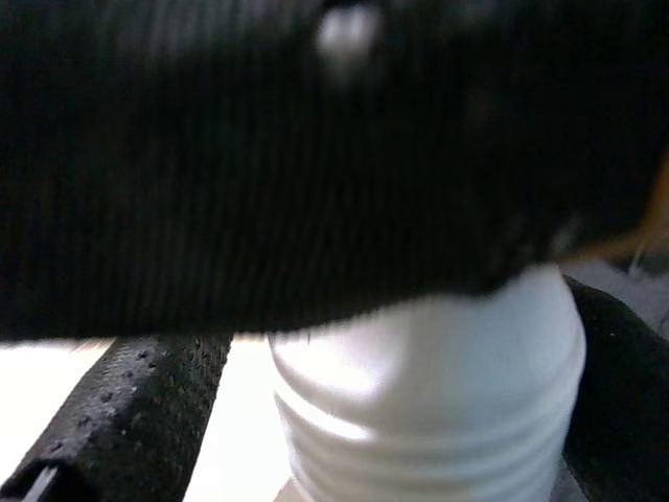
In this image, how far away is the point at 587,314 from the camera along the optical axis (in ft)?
0.23

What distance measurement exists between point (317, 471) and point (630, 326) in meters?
0.05

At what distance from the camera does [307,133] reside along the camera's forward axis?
0.05 metres

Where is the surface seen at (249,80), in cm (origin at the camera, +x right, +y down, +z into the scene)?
(-1.0, -1.9, 4.6)

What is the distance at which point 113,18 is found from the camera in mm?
44

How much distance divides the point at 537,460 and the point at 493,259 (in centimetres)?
3.1

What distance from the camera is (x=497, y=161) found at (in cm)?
5.1

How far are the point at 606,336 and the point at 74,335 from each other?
2.98 inches

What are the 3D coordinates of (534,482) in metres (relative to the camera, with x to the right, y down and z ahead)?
(0.030, 0.035, 0.064)

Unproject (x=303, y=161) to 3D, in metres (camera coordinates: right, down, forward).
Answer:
(-0.004, -0.010, 0.050)

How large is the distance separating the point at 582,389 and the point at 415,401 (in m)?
0.03

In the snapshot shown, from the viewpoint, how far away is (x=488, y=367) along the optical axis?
0.06 meters

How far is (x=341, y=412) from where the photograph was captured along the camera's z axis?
0.198ft

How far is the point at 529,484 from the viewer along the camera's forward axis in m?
0.06

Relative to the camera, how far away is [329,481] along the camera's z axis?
0.210 feet

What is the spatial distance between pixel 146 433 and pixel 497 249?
0.05 metres

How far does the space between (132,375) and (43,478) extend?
15 millimetres

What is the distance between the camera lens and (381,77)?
1.87 inches
